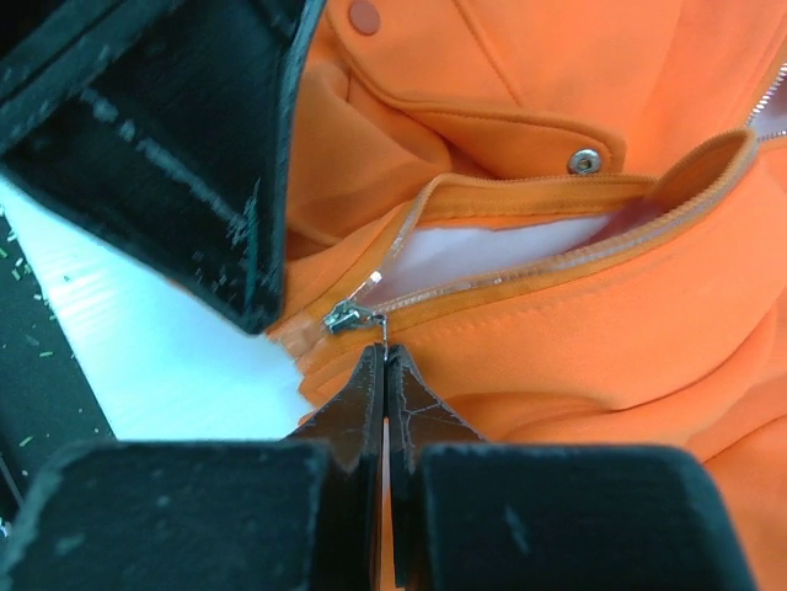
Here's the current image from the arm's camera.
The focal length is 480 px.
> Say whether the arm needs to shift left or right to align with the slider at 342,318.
Left.
